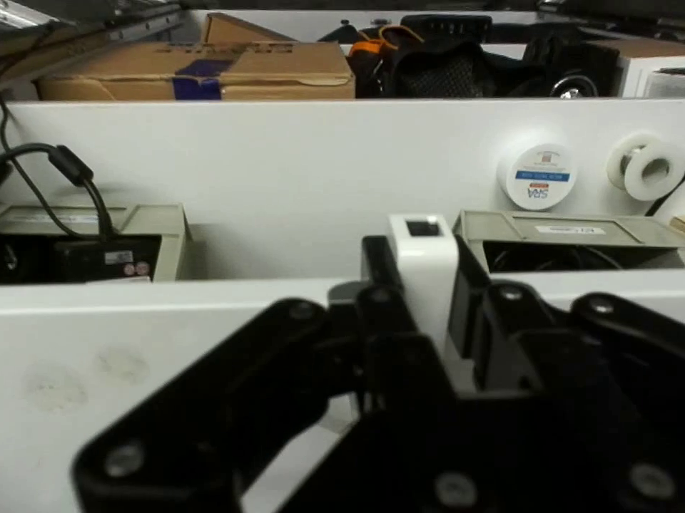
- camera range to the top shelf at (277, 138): 498 millimetres
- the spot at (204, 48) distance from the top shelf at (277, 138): 352 millimetres
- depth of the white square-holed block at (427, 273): 151 millimetres
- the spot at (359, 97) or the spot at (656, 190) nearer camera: the spot at (656, 190)
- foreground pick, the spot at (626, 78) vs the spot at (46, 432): the spot at (46, 432)
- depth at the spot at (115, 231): 459 millimetres
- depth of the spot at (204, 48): 760 millimetres
